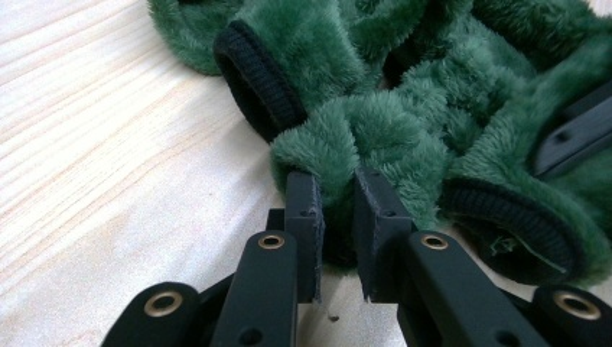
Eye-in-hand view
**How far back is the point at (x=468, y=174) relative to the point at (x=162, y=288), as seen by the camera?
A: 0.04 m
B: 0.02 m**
A

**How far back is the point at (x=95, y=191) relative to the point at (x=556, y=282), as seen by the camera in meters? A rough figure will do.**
0.03 m.

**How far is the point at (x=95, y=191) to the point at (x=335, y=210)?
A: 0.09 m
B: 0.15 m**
A

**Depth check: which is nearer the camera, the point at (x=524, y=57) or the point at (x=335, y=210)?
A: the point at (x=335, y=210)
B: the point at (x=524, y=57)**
A

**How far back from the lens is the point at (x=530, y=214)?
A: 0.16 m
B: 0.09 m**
B

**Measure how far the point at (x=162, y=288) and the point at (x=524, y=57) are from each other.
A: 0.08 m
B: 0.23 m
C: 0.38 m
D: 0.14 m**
D

